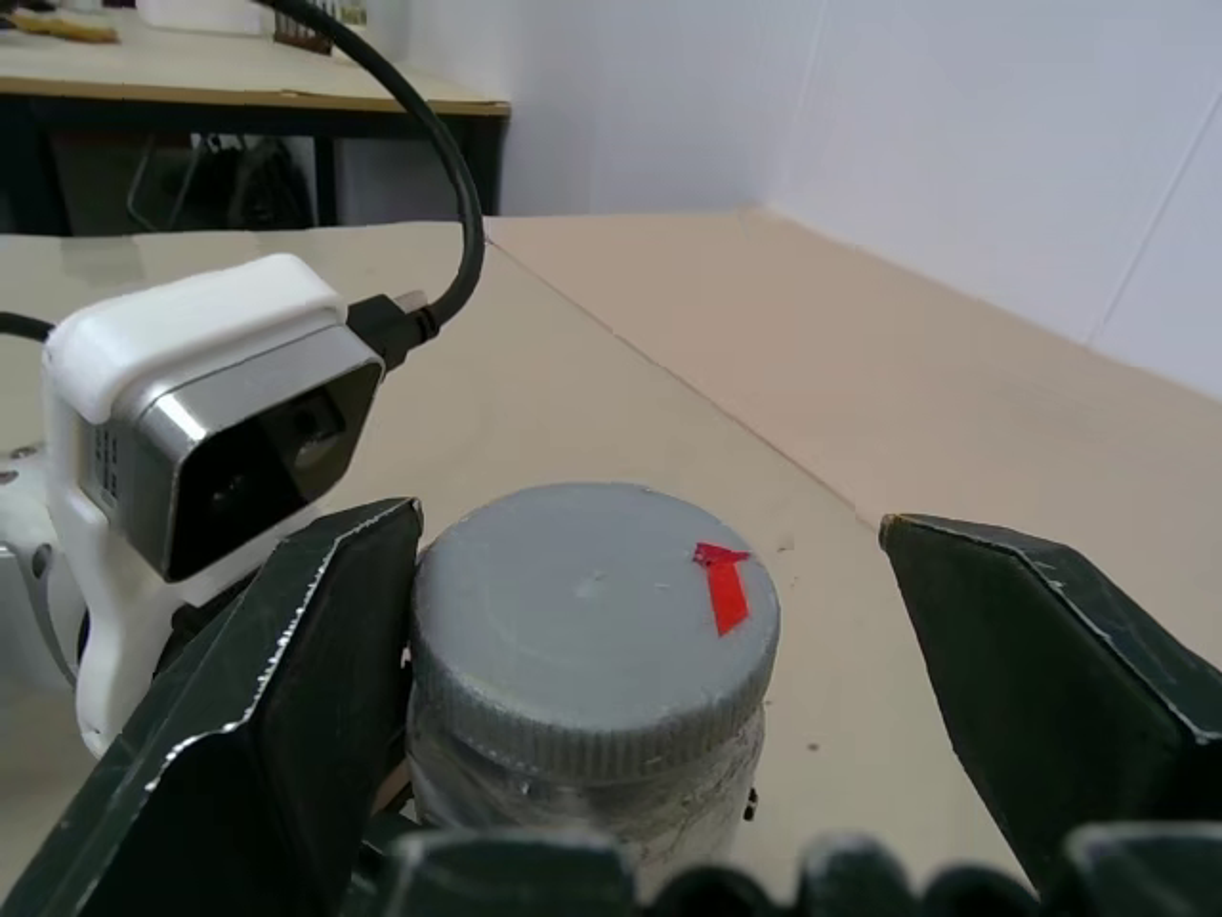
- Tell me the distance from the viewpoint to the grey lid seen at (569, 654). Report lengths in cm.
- I'd estimate 8 cm.
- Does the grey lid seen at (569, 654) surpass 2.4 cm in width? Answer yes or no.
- yes
